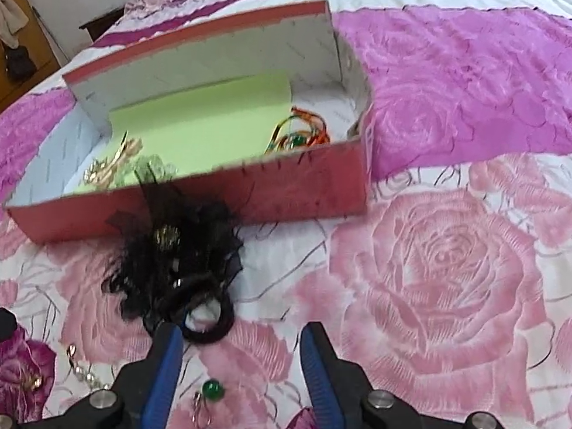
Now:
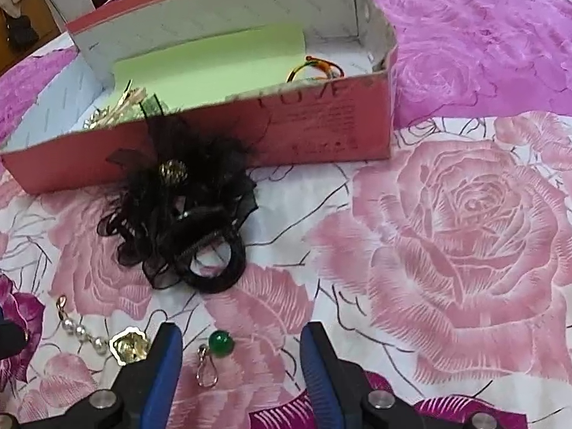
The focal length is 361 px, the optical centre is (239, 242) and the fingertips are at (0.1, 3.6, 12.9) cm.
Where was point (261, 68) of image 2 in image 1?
[249, 119]
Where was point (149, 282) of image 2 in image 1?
[149, 334]
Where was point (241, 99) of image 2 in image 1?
[226, 168]
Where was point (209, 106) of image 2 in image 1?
[198, 175]
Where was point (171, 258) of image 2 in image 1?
[167, 316]
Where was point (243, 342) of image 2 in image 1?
[231, 389]
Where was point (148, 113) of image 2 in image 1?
[143, 180]
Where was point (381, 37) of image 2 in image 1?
[360, 89]
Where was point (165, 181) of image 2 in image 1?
[160, 246]
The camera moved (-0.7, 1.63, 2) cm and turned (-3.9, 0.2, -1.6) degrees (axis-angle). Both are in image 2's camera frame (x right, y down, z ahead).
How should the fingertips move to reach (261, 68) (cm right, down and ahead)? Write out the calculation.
In image 1: (249, 119)
Lens distortion: too large to triangulate
Depth ~ 26.5 cm
Right of the camera ~ 1.8 cm
Down from the camera ~ -13.9 cm
From the fingertips = (right, down, depth) - fingertips = (1.8, -13.9, 26.5) - (0.1, 3.6, 12.9) = (1.7, -17.5, 13.6) cm
Between the fingers? no
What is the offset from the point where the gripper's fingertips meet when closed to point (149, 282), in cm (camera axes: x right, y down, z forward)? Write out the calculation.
In image 1: (149, 334)
Lens distortion: too large to triangulate
Depth ~ 16.7 cm
Right of the camera = (x - centre x) * depth / focal length = (149 - 239) * 16.7 / 361 = -4.2 cm
Down from the camera = (y - centre y) * depth / focal length = (282 - 242) * 16.7 / 361 = 1.9 cm
From the fingertips = (right, down, depth) - fingertips = (-4.2, 1.9, 16.7) - (0.1, 3.6, 12.9) = (-4.3, -1.7, 3.8) cm
Between the fingers? no
